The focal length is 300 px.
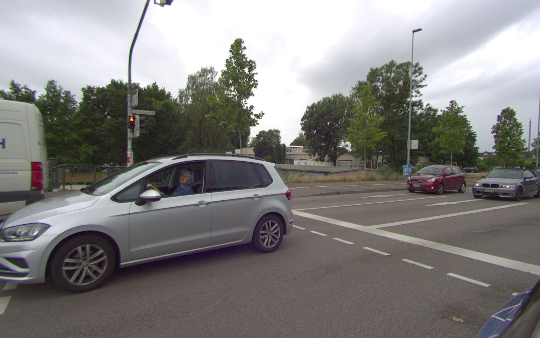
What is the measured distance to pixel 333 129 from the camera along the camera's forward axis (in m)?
51.9

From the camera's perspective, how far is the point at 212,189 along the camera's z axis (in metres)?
4.69

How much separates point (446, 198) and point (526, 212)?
3672 mm

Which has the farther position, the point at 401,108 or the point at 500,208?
the point at 401,108

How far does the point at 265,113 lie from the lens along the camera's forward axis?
61.9ft

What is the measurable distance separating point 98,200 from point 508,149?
47.4 meters

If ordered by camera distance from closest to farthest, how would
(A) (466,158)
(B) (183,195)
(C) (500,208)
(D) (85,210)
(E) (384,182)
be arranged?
(D) (85,210) → (B) (183,195) → (C) (500,208) → (E) (384,182) → (A) (466,158)

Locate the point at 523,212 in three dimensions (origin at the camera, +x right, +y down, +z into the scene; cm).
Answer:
(815, 134, 997)

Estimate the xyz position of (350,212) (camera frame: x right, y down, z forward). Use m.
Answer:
(2.46, 1.28, 9.37)

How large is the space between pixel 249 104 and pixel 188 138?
2582 cm

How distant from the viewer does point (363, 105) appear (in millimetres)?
24572

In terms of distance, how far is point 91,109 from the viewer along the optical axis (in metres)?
36.0

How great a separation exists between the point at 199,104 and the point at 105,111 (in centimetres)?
1153

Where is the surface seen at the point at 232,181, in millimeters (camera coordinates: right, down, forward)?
(-588, 188, 4590)

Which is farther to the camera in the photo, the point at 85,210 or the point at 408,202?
the point at 408,202

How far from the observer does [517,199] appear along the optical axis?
13.3 meters

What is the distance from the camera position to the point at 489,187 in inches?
534

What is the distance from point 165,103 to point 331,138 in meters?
28.5

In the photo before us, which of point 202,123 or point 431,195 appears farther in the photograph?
point 202,123

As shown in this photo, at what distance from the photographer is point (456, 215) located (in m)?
8.92

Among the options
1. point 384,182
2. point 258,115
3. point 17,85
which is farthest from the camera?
point 17,85

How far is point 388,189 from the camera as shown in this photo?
1731cm

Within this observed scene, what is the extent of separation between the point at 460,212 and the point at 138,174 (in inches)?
375
